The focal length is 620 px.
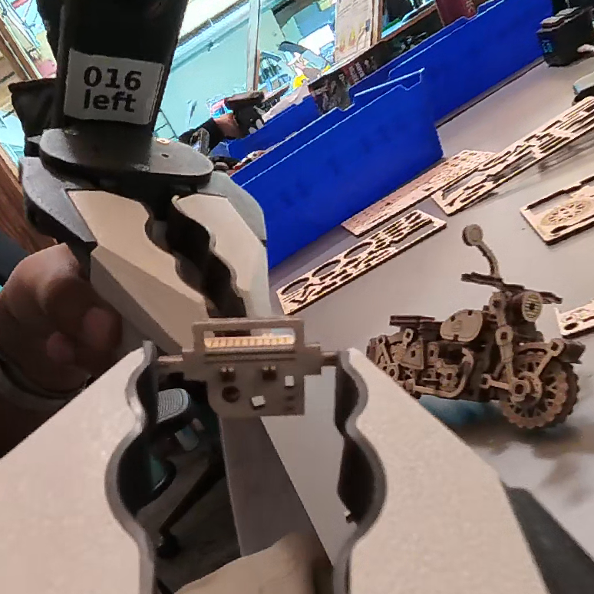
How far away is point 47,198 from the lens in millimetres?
221

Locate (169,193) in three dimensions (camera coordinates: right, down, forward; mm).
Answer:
(-54, -38, 258)

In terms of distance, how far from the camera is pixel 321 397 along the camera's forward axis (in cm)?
40.7

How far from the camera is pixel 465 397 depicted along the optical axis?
0.988 feet

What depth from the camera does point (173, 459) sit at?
2016 millimetres

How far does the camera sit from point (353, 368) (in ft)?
0.407

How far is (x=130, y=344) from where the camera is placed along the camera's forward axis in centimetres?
23.2

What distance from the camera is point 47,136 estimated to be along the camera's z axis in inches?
10.19

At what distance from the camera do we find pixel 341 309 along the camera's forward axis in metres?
0.533

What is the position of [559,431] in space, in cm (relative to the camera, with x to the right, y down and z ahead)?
(11.1, 6.1, 26.9)

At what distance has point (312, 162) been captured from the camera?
76.7 centimetres
